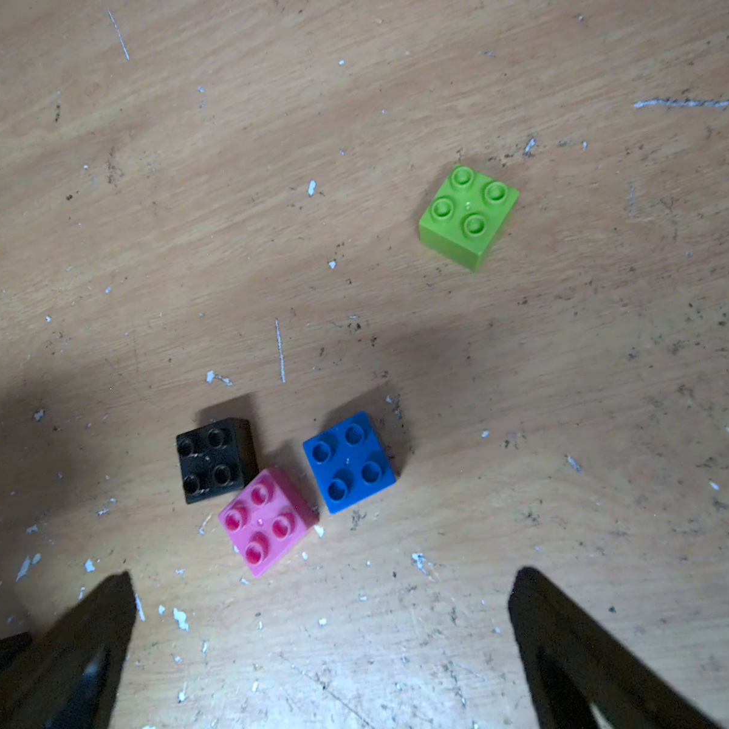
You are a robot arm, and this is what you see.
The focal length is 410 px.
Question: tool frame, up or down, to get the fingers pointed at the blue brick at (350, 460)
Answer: down

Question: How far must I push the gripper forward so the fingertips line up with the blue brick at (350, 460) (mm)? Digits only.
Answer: 77

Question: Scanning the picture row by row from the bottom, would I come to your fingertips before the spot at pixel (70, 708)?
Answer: no

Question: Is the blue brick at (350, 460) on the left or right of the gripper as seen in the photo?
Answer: right

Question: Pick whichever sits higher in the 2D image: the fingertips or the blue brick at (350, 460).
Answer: the blue brick at (350, 460)

